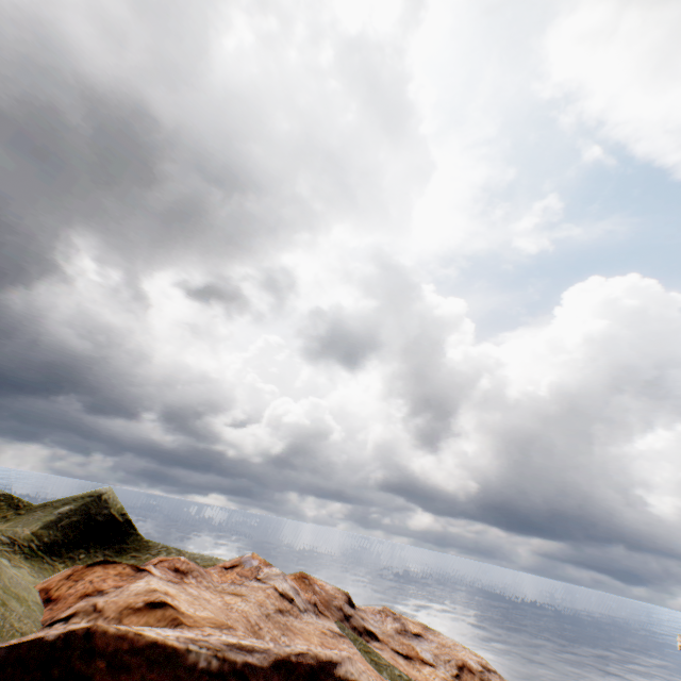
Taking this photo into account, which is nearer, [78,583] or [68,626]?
[68,626]

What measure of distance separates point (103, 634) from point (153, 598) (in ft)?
8.68

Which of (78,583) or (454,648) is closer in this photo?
(78,583)

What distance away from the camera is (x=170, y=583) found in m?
14.7

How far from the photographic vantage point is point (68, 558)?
22797mm

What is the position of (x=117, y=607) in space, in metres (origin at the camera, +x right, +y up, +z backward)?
(-7.39, -8.84, -11.29)

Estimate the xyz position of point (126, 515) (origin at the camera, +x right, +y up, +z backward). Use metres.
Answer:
(-17.57, -14.35, -27.91)

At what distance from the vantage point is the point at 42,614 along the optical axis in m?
11.8

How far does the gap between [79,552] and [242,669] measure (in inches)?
826

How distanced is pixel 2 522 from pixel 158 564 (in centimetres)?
1830

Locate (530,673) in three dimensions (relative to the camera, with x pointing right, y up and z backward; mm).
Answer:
(36781, -64392, -65938)

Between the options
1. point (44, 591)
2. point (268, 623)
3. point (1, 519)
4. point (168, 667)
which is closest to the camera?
point (168, 667)

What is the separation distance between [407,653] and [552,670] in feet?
238

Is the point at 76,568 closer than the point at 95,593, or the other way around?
the point at 95,593

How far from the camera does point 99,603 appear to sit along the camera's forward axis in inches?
445

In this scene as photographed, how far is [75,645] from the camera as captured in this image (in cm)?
920

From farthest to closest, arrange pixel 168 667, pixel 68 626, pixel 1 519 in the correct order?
pixel 1 519, pixel 68 626, pixel 168 667

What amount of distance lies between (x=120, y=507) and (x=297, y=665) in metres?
25.0

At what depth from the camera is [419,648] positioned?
91.9 ft

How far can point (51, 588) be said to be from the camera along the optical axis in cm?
1347

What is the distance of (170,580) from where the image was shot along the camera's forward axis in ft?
49.7

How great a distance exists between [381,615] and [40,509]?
96.0ft

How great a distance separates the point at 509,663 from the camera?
68.5 metres
